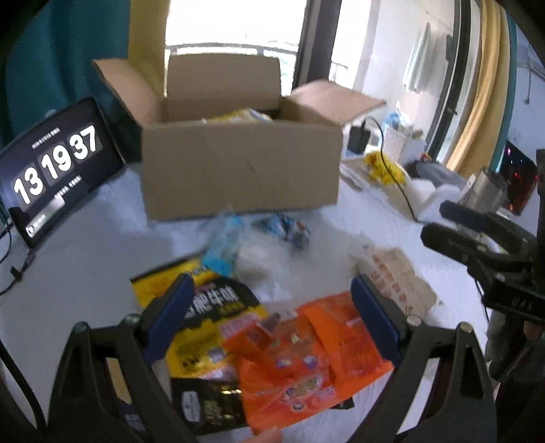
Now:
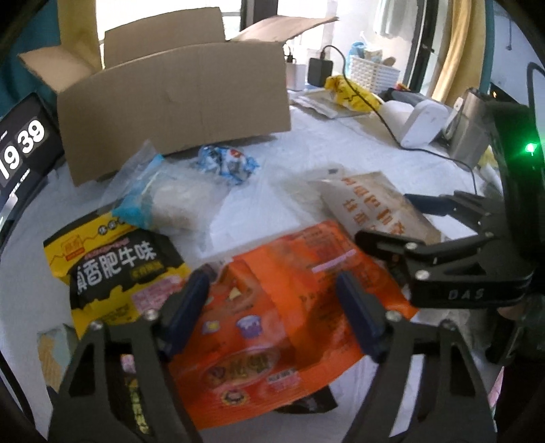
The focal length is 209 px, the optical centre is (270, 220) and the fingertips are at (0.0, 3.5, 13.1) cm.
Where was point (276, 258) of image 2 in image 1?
[324, 312]
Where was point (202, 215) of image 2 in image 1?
[273, 272]
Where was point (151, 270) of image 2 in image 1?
[236, 308]
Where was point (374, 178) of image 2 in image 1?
[394, 252]
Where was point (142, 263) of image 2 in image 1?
[228, 303]
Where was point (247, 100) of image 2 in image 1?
[310, 177]
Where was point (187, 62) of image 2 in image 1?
[269, 138]
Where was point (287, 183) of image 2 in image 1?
[331, 251]
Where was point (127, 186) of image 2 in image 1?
[209, 239]
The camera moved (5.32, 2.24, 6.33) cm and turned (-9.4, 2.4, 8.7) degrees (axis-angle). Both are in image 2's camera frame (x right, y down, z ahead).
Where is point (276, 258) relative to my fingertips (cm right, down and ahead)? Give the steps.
Same point in image 1: (324, 312)
Lens distortion: too large to triangulate
Depth by eye ~ 11.9 cm
Right of the camera = (x - centre x) * depth / focal length = (276 - 270) * 11.9 / 209 = 0.3 cm
Down from the camera = (y - centre y) * depth / focal length = (258 - 220) * 11.9 / 209 = 2.2 cm
Offset = (right, down, depth) - fingertips = (0.3, 2.2, 11.9) - (0.0, 3.5, 13.1) = (0.3, -1.3, -1.2) cm
Would closing now pinch that exact spot? maybe
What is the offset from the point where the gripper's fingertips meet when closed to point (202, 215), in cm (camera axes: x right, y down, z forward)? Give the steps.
Same point in image 1: (273, 272)
Lens distortion: small
With the camera's turn undone = (273, 272) rotated by (9.4, -2.4, -8.7) degrees = (269, 236)
Parallax in x = 269 - 202 = 67 px
Pixels from centre = 269 - 270 = -1 px
Depth = (focal length * move right - pixels from centre * move ahead) / parallax = (209 * 5.32 - (-1) * 6.33) / 67 = (1111.88 - (-6.33)) / 67 = 1118.21 / 67 = 16.7 cm
Right of the camera ~ -5.7 cm
Down from the camera ~ -0.4 cm
Offset = (right, down, depth) - fingertips = (-5.7, -0.4, 16.7) - (0.0, 3.5, 13.1) = (-5.7, -3.9, 3.6) cm
Would closing now pinch that exact spot? no
